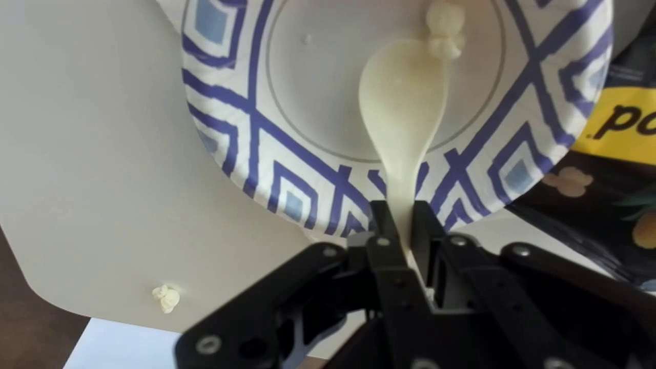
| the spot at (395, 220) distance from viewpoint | 159 millimetres. |
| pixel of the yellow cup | Yellow cup not found. |
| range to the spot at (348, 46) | 160 millimetres. |
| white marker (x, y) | No white marker visible. |
